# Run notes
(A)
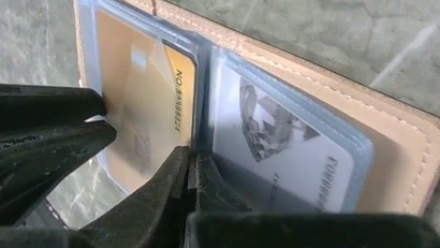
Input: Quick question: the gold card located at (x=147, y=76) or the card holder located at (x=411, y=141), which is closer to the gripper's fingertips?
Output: The gold card.
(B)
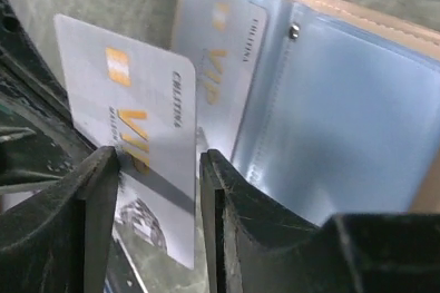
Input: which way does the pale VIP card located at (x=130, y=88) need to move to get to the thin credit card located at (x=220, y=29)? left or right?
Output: Right.
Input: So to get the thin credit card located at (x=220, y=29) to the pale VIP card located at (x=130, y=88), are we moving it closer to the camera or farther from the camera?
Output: Closer.
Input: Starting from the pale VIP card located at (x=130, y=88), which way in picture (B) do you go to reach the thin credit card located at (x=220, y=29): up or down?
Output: Up.
